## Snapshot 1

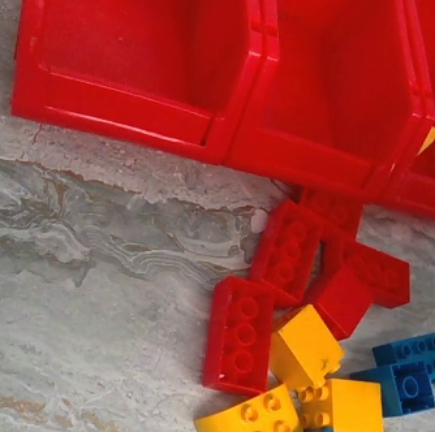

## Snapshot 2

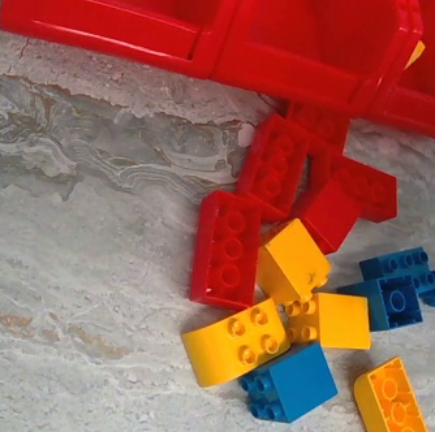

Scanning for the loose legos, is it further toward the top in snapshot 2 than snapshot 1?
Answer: Yes.
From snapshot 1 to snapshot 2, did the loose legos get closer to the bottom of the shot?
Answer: No.
